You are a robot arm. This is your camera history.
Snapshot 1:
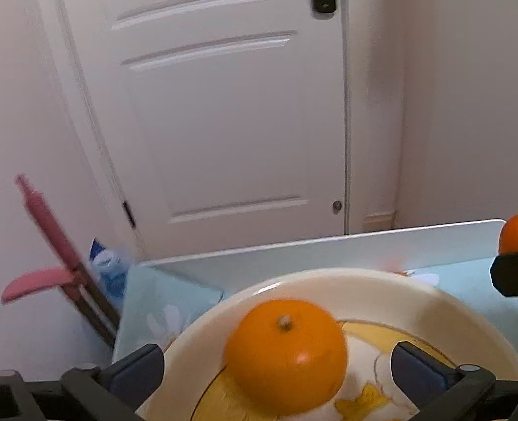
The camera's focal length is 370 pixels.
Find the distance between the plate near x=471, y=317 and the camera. ~173 millimeters
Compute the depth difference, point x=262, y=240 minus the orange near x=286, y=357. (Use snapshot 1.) ~1226 millimeters
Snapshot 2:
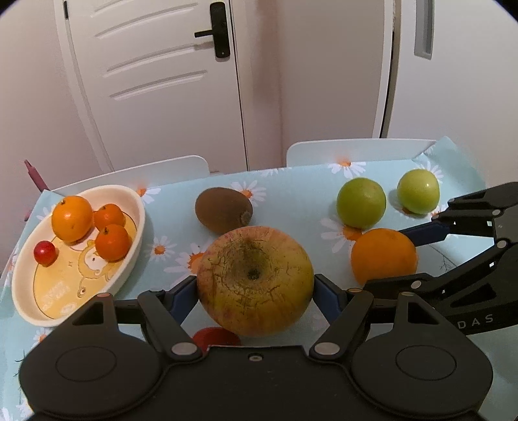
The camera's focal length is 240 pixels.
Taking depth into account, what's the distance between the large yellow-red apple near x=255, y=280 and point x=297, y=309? ~28 millimeters
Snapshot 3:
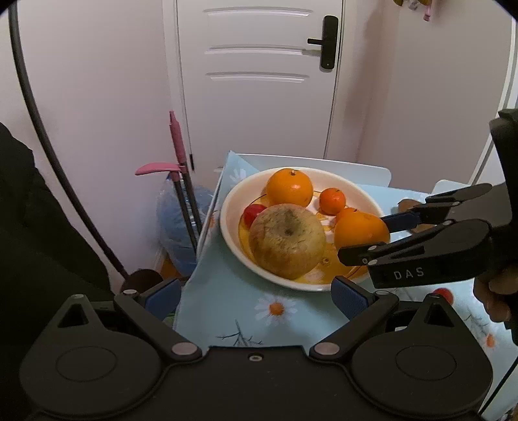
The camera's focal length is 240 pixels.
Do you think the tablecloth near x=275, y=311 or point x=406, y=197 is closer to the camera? The tablecloth near x=275, y=311
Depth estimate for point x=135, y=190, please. ~887 millimeters
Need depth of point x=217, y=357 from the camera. ~58 millimeters
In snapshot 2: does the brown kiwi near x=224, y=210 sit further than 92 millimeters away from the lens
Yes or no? Yes
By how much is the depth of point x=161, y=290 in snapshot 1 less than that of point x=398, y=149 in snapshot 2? 99 millimeters
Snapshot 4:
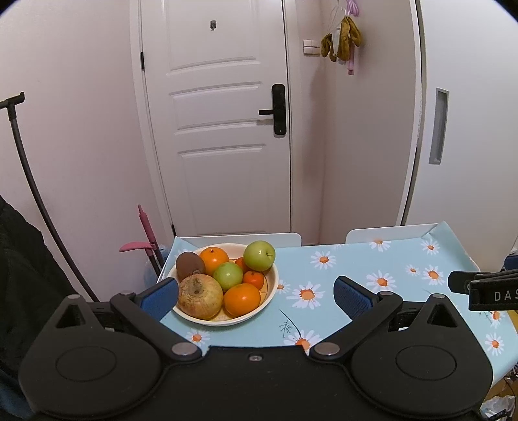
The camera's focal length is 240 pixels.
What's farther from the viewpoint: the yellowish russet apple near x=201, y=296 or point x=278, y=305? Point x=278, y=305
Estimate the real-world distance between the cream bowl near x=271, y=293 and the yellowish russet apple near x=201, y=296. ~111 millimeters
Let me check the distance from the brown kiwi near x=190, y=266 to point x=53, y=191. ~595 millimeters
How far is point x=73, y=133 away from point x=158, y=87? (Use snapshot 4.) ~610 millimeters
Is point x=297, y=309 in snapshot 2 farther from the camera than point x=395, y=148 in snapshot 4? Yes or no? No
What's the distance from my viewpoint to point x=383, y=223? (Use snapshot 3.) ~213 millimeters
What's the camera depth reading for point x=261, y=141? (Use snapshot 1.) ~1134 millimeters
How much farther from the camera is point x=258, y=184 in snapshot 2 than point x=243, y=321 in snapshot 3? 80 millimeters
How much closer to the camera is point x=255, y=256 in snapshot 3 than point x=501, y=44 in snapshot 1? 312 millimeters
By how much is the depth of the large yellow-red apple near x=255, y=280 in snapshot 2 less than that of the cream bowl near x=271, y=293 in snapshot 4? 249 millimeters
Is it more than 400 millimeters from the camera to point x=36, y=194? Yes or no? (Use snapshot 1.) No
